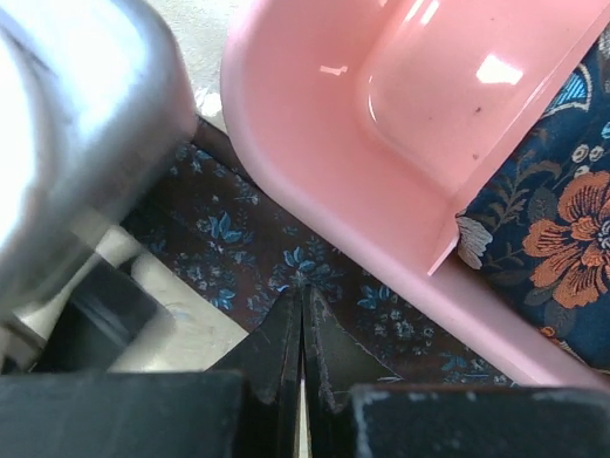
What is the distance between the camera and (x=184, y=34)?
0.19 meters

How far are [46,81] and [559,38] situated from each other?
0.502ft

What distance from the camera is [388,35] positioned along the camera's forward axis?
161mm

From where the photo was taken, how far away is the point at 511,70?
0.15m

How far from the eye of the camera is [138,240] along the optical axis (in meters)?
0.21

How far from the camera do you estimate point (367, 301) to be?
173 mm

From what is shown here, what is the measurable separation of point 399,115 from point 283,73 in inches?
2.67

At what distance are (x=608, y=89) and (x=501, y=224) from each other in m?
0.03

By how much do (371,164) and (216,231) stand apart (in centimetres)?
7.8

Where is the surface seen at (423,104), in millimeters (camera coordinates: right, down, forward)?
(42, -44, 164)

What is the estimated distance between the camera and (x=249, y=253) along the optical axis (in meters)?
0.19

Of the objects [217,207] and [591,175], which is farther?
[217,207]

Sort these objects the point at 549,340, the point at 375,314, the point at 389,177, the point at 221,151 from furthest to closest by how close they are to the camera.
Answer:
the point at 221,151 > the point at 375,314 > the point at 389,177 > the point at 549,340

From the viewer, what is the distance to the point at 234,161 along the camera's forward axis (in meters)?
0.19

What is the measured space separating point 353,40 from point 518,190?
0.08 metres

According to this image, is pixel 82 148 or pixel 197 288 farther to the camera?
pixel 197 288

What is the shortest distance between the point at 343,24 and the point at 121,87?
0.10m

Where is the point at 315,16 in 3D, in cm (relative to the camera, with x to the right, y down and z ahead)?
(0.3, -5.2, 11.3)

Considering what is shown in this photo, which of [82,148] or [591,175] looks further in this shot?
[591,175]

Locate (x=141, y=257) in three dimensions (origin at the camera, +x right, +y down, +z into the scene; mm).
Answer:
(-77, 13, 215)

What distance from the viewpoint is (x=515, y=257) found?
0.310 feet

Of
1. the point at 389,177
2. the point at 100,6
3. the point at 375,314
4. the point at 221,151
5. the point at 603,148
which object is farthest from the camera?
the point at 221,151

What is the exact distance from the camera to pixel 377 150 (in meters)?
0.17
